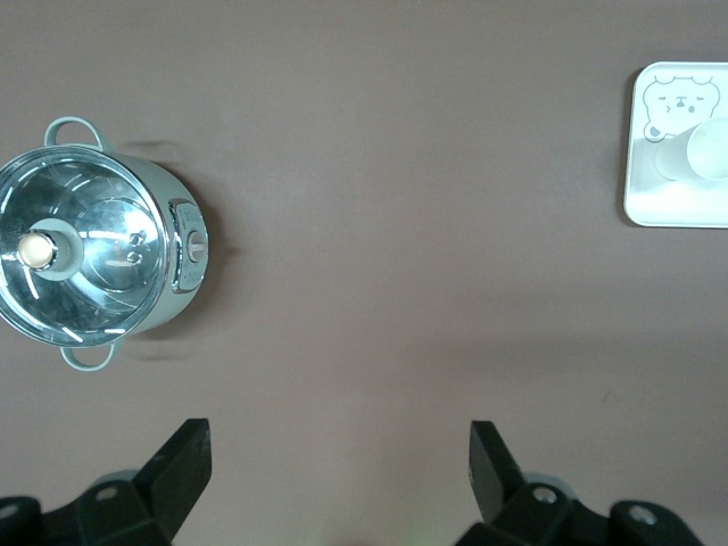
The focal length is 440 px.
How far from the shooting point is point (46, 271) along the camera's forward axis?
475mm

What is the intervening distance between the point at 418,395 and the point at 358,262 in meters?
0.219

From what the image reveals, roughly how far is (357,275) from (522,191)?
26.6 cm

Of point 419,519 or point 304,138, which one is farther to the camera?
point 419,519

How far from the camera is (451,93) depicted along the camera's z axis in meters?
0.618

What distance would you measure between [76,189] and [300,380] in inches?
15.76

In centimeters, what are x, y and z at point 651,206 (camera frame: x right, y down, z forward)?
(39.9, -10.1, 61.6)

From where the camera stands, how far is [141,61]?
0.628 meters

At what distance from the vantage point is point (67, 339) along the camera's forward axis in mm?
539

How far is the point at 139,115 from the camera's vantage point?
63.6cm

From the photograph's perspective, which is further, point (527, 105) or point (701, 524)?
point (701, 524)

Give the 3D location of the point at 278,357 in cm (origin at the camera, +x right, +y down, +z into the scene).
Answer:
(-13.5, 12.1, 66.6)

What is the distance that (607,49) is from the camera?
0.604 metres

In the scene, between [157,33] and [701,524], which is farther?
[701,524]

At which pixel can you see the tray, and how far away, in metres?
(671, 211), 0.615 metres

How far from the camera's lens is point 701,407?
650 millimetres

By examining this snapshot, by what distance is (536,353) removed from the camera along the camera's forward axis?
65.1cm

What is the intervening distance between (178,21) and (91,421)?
617 mm
